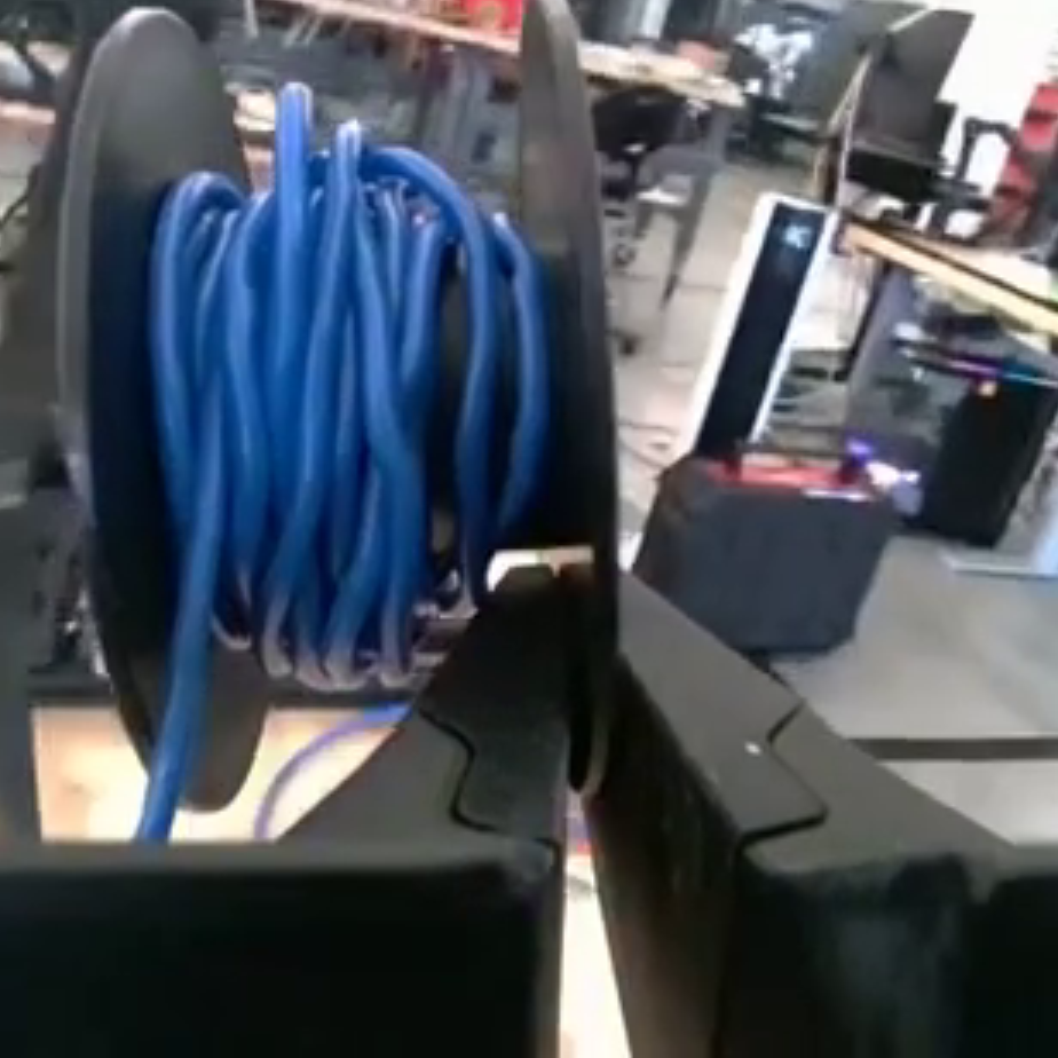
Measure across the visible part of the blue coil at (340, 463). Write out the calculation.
True size ≈ 3.6 cm
Edge pixels: (163, 460), (541, 468)
Size in pixels = √((541 − 163)² + (468 − 460)²) = 378 px
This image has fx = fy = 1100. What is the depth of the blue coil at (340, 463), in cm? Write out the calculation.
Distance = focal length × true size ÷ size in pixels = 1100 × 3.6 ÷ 378 = 10.5 cm
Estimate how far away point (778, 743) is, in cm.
6.8
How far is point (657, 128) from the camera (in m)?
3.828
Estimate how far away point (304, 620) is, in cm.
11.1
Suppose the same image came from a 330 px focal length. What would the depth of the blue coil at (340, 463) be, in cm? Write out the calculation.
Distance = focal length × true size ÷ size in pixels = 330 × 3.6 ÷ 378 = 3.1 cm
